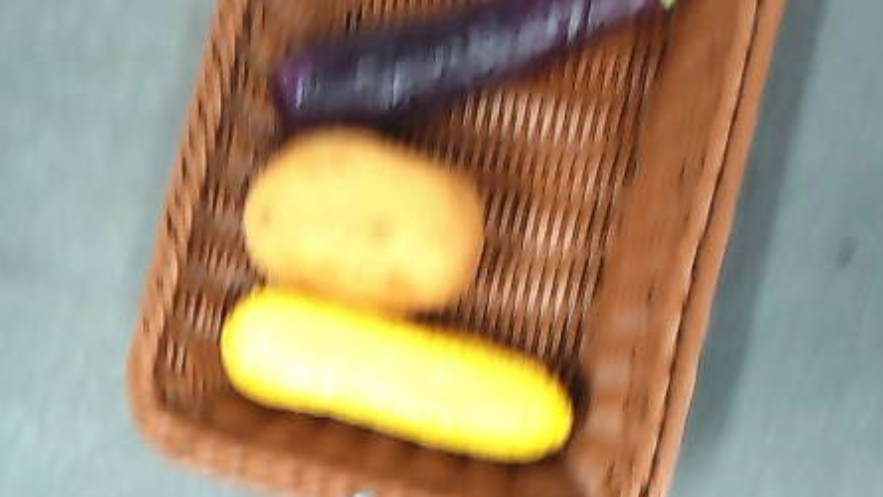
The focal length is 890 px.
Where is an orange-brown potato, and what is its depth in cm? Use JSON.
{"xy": [362, 221], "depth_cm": 31.0}
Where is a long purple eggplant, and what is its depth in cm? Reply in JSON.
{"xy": [490, 34], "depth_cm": 33.1}
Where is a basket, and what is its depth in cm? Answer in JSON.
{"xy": [689, 315], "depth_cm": 28.9}
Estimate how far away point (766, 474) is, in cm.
33.7
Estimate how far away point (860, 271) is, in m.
0.336
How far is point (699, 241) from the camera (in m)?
0.291
